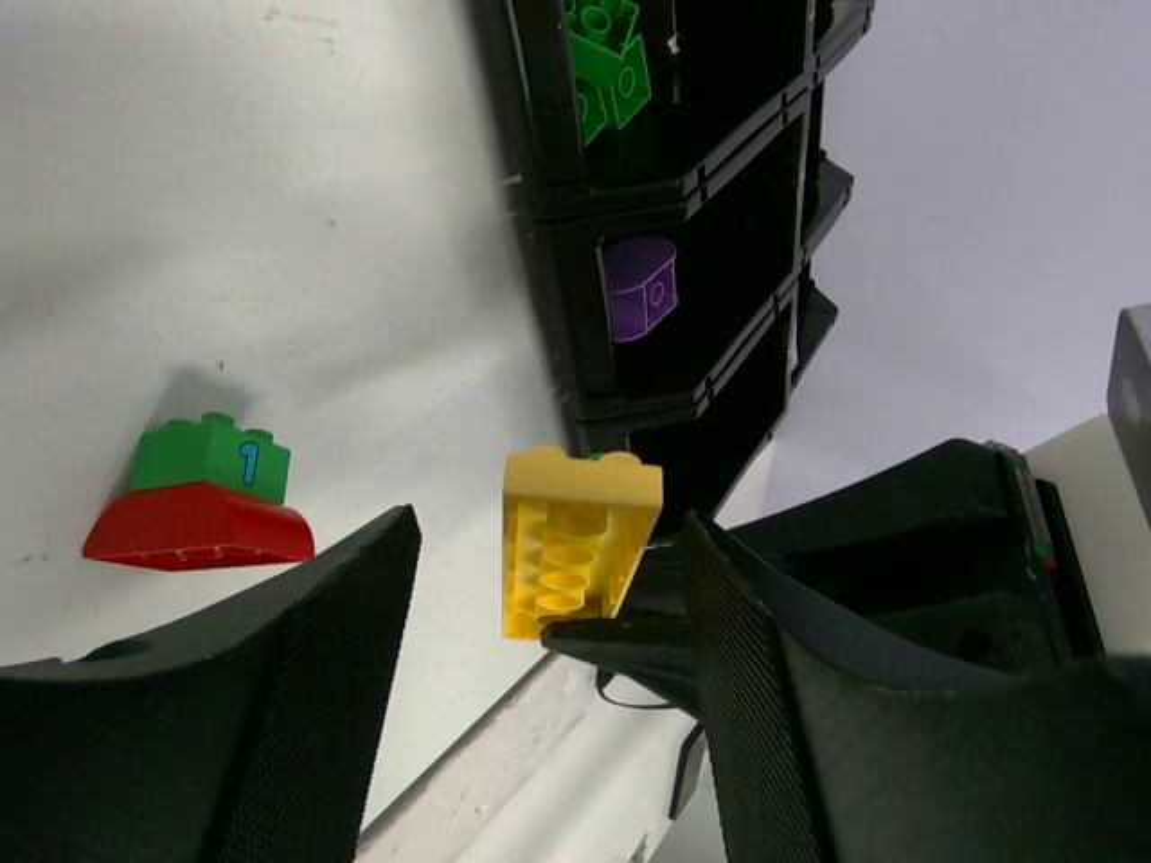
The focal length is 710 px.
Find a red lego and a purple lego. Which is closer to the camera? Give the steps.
Red lego: pixel (202, 525), depth ≈ 19.7 cm
Purple lego: pixel (641, 261), depth ≈ 38.4 cm
Comparison: 19.7 < 38.4
Answer: red lego
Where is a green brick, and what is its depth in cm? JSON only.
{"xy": [209, 450], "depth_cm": 20.5}
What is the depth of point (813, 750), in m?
0.07
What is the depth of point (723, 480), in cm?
49.2
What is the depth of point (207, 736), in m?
0.07
